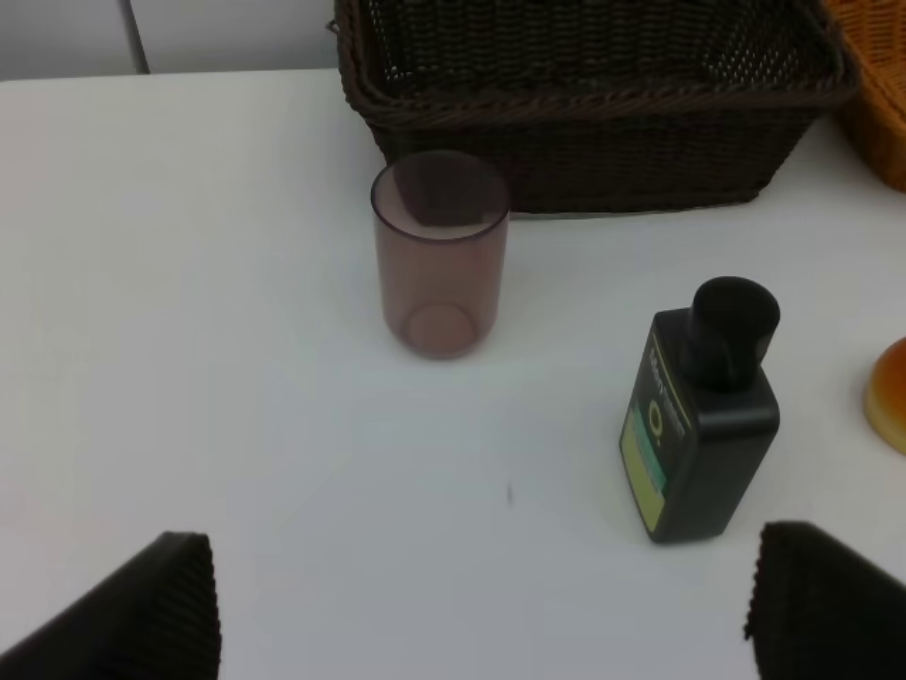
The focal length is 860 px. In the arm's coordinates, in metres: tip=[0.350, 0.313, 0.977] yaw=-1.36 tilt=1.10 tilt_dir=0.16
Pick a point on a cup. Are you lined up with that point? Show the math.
Cup: at (440, 254)
Spot straight below the gripper: below the image
Offset right in the image ≈ 0.007 m
Offset up in the image ≈ 0.236 m
Image right, in the arm's axes = (cos(yaw), sin(yaw)) = (cos(-1.36), sin(-1.36)) = (0.209, -0.978)
Image up, in the arm's axes = (-sin(yaw), cos(yaw)) = (0.978, 0.209)
Move = offset right · image right + offset up · image up = 0.007 · (0.209, -0.978) + 0.236 · (0.978, 0.209) = (0.232, 0.042) m
Target = tip + move = (0.350, 0.313) + (0.232, 0.042) = (0.582, 0.355) m
Distance to move = √(0.232² + 0.042²) = 0.236 m
Lined up (within 0.02 m)? 0.236 ≥ 0.02, so no
